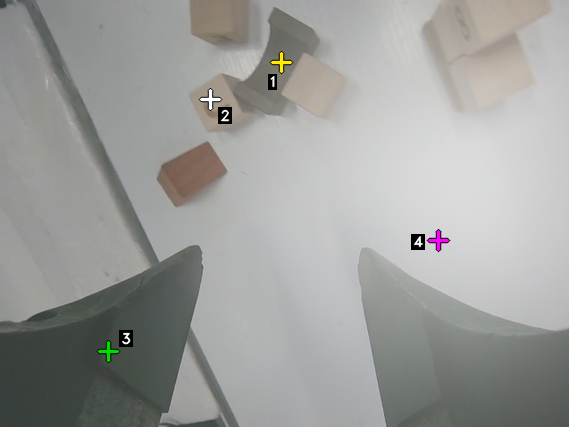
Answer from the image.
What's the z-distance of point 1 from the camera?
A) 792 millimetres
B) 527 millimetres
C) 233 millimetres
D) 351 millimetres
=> C) 233 millimetres
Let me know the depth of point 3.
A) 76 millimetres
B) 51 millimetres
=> A) 76 millimetres
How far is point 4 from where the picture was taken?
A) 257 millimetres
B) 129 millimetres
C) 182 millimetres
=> A) 257 millimetres
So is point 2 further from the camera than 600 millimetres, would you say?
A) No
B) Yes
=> A) No
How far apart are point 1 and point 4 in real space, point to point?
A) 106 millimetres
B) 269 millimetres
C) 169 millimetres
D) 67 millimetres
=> C) 169 millimetres
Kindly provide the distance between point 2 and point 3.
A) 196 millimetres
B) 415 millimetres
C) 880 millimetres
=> A) 196 millimetres
